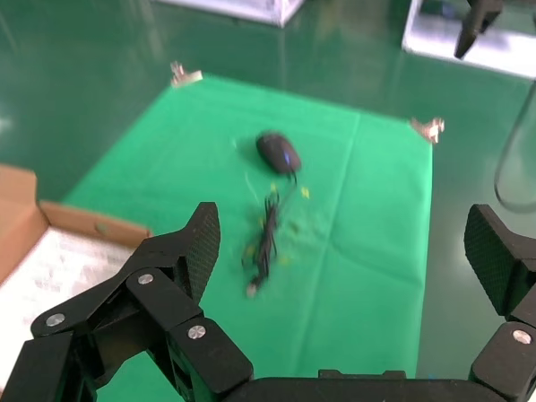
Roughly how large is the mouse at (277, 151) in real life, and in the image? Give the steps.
Physical size ~ 9.8 cm
Opposite edges: (260, 134), (296, 170)
Size in the image = sqrt((296 - 260)**2 + (170 - 134)**2) = 51 px
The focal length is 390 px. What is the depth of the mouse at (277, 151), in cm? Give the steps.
Distance = focal length * physical size / size in the image = 390 * 9.8 / 51 = 74.9 cm
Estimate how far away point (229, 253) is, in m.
0.611
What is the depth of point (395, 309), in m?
0.574
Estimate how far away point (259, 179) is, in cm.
72.5
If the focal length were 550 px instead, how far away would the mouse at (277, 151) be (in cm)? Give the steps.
Distance = focal length * physical size / size in the image = 550 * 9.8 / 51 = 105.7 cm
